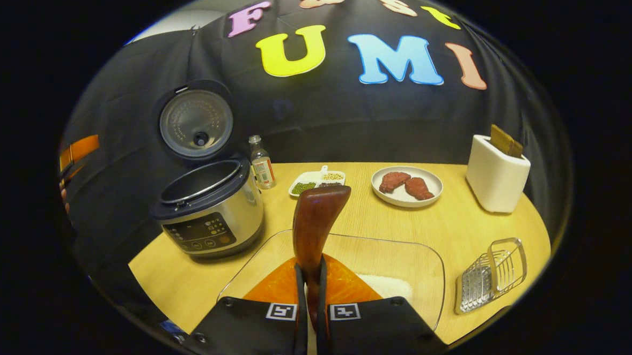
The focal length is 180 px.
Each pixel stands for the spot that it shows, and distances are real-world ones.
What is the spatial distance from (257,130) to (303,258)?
80.0cm

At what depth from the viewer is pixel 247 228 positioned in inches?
11.62

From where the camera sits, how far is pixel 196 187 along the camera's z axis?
0.374 meters

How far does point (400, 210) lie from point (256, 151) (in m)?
0.457

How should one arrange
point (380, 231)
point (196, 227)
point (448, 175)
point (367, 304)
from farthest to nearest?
1. point (448, 175)
2. point (380, 231)
3. point (196, 227)
4. point (367, 304)

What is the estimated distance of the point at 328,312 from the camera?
5.7 centimetres

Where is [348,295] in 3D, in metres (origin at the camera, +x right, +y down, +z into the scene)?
(0.019, 0.077, 0.077)

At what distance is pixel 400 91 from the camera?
0.550m

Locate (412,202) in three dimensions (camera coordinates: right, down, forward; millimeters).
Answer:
(227, 63, 356)

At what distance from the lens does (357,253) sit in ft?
0.926

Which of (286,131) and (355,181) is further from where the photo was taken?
(286,131)

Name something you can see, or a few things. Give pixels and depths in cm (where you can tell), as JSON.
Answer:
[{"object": "rice cooker", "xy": [206, 203], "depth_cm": 23.3}, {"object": "wooden spoon", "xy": [316, 219], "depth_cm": 9.5}, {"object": "clear rice tray", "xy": [397, 262]}, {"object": "table", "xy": [450, 224], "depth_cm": 28.3}, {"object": "white chopstick holder", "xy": [496, 179]}]

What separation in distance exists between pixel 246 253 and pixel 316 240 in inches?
11.37

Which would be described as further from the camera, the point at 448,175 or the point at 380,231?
the point at 448,175

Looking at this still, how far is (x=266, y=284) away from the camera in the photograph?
87 millimetres

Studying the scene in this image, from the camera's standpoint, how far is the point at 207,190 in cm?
25.1

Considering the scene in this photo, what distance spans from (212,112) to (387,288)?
0.543 m

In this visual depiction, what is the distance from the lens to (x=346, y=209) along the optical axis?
41.6 cm
